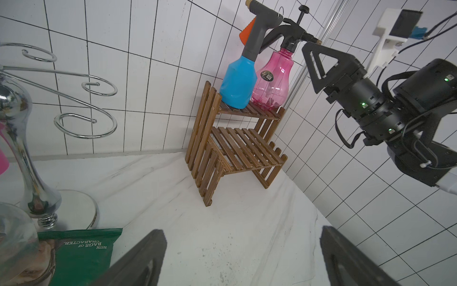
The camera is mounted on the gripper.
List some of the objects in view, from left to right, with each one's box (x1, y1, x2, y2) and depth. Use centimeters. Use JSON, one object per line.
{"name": "green snack bag", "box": [7, 228, 122, 286], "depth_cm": 26.7}
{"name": "blue spray bottle", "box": [220, 0, 283, 109], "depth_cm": 43.6}
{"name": "pink spray bottle", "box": [251, 5, 322, 110], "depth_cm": 53.6}
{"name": "silver metal stand", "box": [283, 0, 350, 110], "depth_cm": 71.6}

